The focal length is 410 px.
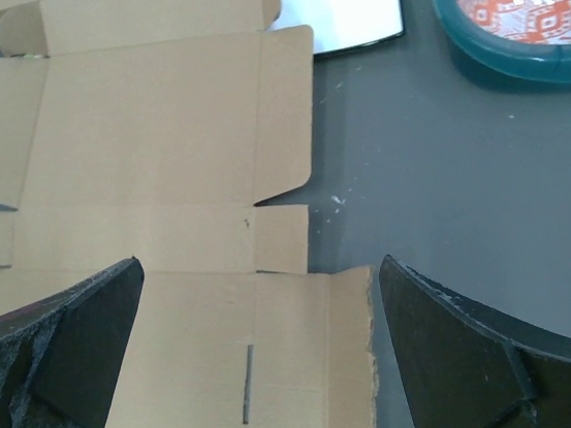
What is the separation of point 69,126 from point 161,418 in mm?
309

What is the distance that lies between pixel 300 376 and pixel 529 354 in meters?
0.27

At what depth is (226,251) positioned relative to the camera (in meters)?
0.36

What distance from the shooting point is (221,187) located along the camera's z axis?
0.38 metres

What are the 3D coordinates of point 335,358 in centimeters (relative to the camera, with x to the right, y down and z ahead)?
(3.8, 11.2, 31.7)

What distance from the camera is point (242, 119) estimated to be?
0.38 m

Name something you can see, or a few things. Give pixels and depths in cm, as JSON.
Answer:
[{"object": "table", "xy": [437, 167], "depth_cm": 36.0}]

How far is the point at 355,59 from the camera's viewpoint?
1.347 ft

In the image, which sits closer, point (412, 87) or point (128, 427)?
point (128, 427)

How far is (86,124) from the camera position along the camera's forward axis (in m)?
0.42

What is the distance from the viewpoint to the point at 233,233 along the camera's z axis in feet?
1.21

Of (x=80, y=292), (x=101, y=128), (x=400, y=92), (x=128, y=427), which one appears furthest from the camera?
(x=101, y=128)

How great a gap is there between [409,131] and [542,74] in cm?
11.0

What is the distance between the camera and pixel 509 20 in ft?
1.24

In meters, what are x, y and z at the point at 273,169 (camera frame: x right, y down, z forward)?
(-0.011, -0.040, 0.362)

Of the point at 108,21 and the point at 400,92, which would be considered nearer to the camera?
the point at 400,92

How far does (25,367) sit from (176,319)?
28.6 cm

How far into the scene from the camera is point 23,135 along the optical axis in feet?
1.37
